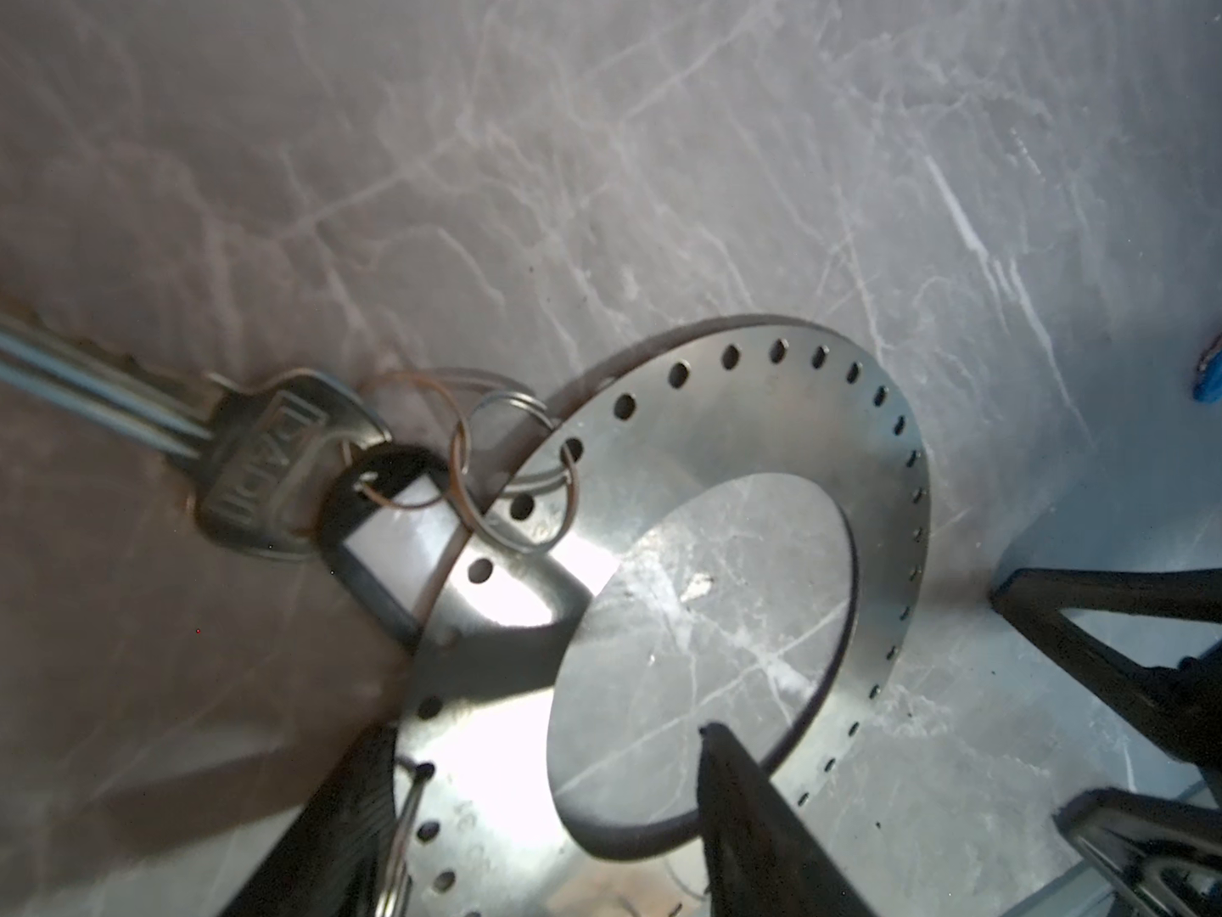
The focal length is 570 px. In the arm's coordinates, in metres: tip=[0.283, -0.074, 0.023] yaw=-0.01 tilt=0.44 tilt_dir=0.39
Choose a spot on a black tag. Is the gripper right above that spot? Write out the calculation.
Black tag: at (384, 540)
Spot straight below the gripper: (516, 708)
Gap right in the image ≈ -0.021 m
Gap up in the image ≈ 0.036 m
Image right, in the arm's axes = (cos(yaw), sin(yaw)) = (cos(-0.01), sin(-0.01)) = (1.000, -0.010)
Image up, in the arm's axes = (-sin(yaw), cos(yaw)) = (0.010, 1.000)
Move = gap right × image right + gap up × image up = -0.021 × (1.000, -0.010) + 0.036 × (0.010, 1.000) = (-0.021, 0.036) m
Target = tip + move = (0.283, -0.074) + (-0.021, 0.036) = (0.262, -0.038) m
Length of the move = √((-0.021)² + 0.036²) = 0.042 m
Lined up (within 0.02 m)? 0.042 ≥ 0.02, so no
